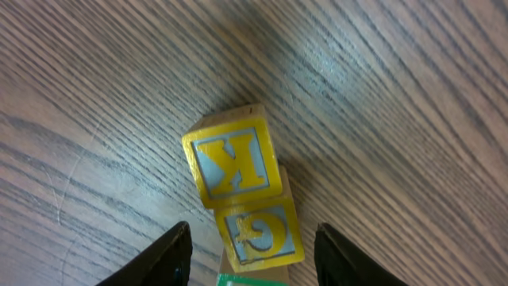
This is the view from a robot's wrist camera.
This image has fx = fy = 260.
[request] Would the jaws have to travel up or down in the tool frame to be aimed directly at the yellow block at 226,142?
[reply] up
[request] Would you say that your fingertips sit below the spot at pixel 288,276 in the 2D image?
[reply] no
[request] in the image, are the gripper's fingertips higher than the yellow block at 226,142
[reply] no
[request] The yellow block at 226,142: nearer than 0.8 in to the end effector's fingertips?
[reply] no
